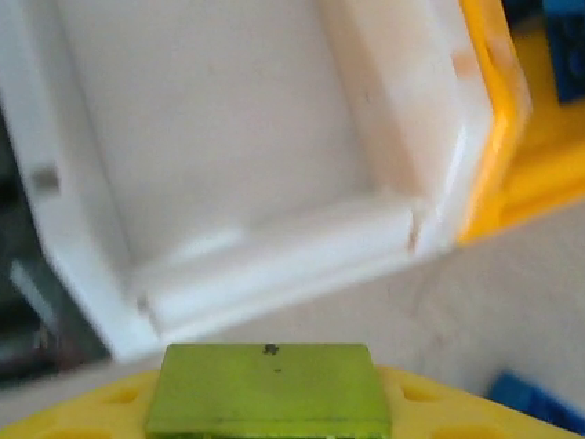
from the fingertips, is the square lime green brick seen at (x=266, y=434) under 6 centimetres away yes
